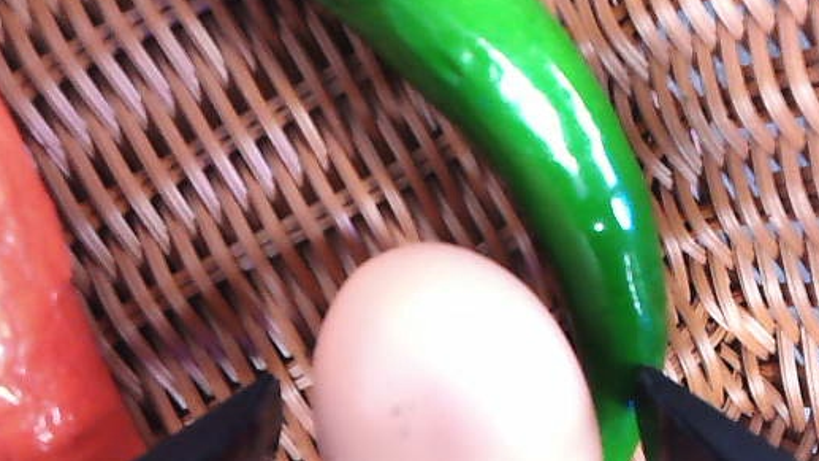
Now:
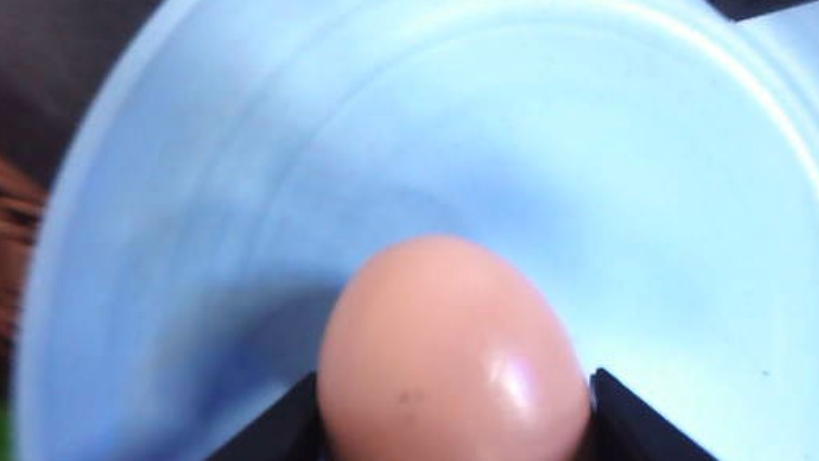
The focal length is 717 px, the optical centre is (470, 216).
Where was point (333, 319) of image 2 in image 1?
moved
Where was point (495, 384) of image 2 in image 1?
moved
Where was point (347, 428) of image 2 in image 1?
moved
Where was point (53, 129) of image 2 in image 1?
out of view
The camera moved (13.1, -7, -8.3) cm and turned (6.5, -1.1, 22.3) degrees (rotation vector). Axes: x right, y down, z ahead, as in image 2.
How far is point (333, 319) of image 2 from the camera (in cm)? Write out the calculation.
Same point in image 1: it moved, so can't triangulate
Depth ≈ 11.1 cm
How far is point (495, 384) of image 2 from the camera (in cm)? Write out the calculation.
Same point in image 1: it moved, so can't triangulate
Depth ≈ 9.9 cm
